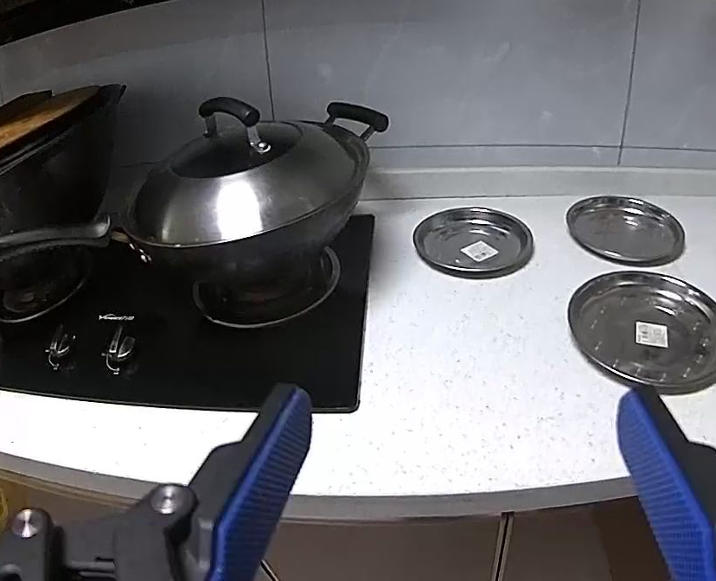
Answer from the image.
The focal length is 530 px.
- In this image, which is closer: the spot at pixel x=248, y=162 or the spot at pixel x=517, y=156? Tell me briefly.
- Should be the spot at pixel x=248, y=162.
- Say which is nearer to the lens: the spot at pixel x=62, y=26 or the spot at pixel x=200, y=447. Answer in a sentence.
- The spot at pixel x=200, y=447 is the nearer one.
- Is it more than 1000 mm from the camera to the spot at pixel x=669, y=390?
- no
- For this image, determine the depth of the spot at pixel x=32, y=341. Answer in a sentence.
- It's roughly 642 mm from the lens.
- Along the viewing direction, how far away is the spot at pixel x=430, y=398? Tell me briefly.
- Maybe 521 mm.
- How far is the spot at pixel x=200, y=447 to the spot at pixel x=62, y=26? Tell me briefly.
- approx 675 mm
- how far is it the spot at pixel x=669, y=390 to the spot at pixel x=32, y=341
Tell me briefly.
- ~794 mm
